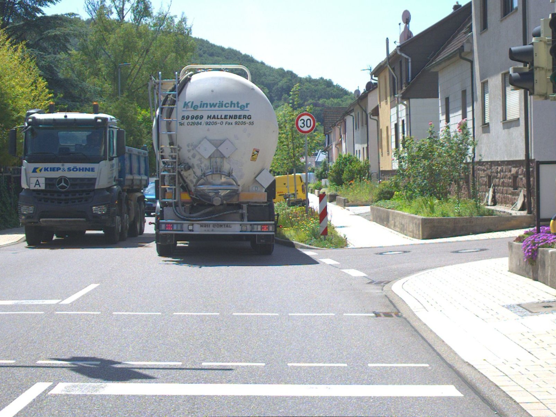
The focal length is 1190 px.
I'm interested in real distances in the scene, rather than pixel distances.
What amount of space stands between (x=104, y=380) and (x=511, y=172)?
2469 cm

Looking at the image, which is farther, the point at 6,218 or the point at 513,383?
the point at 6,218

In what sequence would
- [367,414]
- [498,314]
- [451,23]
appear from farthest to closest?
[451,23] → [498,314] → [367,414]

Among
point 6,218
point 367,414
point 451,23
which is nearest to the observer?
point 367,414

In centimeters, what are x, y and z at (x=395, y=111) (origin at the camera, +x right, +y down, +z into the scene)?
(660, -539, 6659)

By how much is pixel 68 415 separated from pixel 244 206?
15855 millimetres

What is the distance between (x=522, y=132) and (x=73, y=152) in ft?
37.8

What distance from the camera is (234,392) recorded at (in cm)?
883

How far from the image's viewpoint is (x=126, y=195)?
31.3 m

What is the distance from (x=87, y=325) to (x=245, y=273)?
751cm

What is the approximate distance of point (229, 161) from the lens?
75.2ft

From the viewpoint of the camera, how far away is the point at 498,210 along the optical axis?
2877 centimetres

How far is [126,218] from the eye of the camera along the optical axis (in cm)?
3125

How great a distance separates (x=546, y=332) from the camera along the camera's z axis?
11708 millimetres

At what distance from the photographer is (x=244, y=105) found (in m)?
23.0

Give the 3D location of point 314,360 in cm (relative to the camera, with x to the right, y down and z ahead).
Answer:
(33, 134, 1057)

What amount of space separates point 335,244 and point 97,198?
6419mm

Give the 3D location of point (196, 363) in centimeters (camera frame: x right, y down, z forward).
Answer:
(-70, 132, 1025)

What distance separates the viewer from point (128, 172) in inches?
1287

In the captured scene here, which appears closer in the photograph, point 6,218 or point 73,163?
point 73,163

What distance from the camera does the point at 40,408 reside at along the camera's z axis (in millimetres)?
8105

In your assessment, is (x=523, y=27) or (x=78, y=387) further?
(x=523, y=27)

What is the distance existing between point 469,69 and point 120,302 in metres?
26.1
